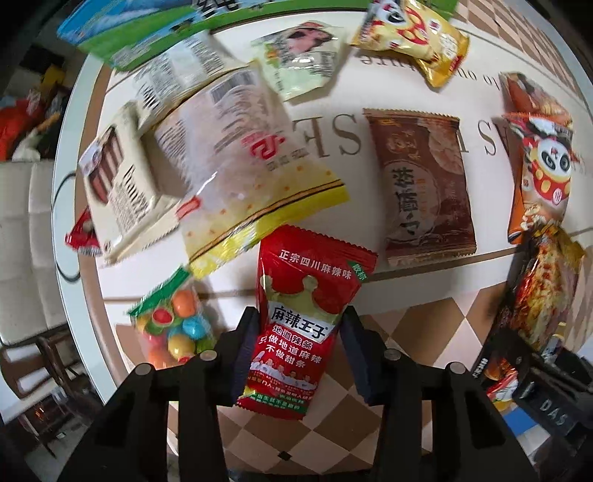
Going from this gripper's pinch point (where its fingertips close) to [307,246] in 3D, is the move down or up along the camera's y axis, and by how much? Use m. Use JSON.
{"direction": "up", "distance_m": 0.037}

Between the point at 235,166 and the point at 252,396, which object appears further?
the point at 252,396

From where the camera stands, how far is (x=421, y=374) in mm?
66

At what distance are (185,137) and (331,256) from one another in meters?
0.104

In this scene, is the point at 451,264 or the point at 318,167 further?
the point at 451,264

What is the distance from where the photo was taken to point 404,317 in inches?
4.99

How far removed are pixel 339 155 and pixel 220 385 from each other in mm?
125

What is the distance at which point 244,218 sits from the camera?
0.341ft

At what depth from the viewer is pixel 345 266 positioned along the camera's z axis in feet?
0.345

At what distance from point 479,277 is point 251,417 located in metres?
0.201

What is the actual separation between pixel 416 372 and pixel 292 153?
0.098 metres

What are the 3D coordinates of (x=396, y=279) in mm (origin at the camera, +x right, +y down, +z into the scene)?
(58, 17, 126)

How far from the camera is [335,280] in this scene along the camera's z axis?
10.5 cm

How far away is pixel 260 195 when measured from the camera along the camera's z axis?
0.326ft

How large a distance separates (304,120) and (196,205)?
0.258ft

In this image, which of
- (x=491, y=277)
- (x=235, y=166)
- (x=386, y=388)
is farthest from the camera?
(x=491, y=277)

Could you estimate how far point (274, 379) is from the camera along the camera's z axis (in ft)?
0.401

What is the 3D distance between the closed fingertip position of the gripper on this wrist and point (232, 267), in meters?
0.046

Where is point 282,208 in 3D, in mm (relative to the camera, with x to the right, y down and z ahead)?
(-7, -19, 102)

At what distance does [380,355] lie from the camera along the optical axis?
0.250ft

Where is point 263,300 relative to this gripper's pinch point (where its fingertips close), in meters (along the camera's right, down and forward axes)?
(-0.017, -0.009, -0.016)

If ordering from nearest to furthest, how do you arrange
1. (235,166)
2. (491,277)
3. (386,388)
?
(386,388)
(235,166)
(491,277)

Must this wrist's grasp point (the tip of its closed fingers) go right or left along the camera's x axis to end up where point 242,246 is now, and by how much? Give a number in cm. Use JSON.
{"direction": "left", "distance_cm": 2.7}

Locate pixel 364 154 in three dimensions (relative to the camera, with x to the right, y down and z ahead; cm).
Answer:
(3.8, -5.5, 11.9)

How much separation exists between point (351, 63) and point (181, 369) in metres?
0.195

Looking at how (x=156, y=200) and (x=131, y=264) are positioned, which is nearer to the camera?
(x=156, y=200)

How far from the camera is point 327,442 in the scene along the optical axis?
0.142 metres
